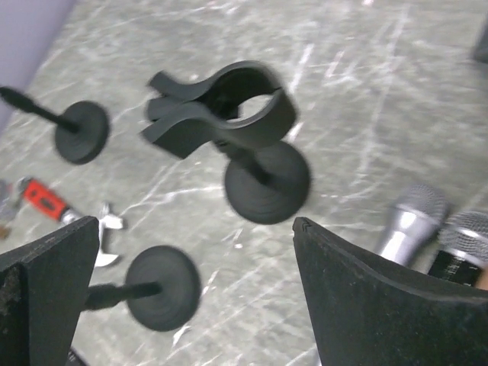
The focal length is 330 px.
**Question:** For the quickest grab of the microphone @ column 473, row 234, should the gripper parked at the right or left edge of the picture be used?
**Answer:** right

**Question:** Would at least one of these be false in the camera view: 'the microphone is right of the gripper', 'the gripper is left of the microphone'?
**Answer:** no

